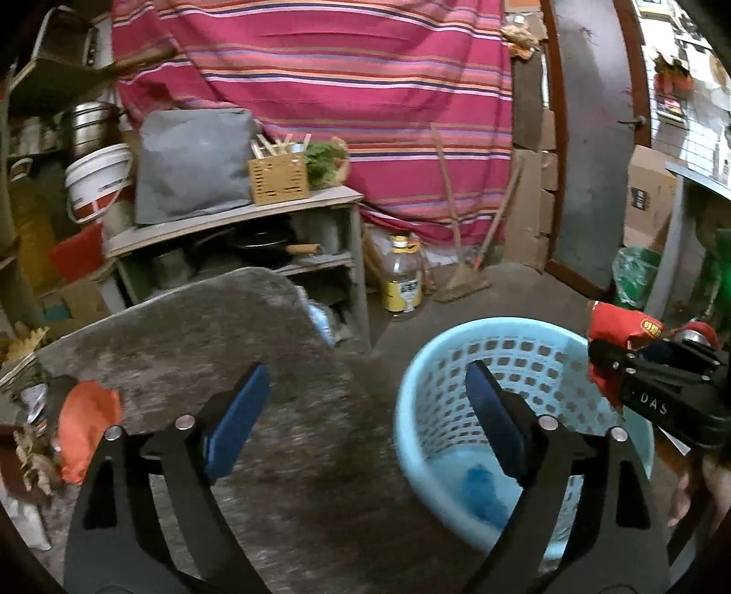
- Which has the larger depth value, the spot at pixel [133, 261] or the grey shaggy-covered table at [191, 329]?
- The spot at pixel [133, 261] is farther.
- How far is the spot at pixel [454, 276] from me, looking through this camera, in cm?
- It's about 130cm away.
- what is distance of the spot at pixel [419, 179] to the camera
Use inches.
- Somewhere near 47in.
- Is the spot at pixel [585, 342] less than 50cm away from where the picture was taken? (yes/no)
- yes
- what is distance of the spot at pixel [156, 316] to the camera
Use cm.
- That's 34cm.
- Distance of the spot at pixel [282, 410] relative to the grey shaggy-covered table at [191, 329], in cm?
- Estimated: 19cm.
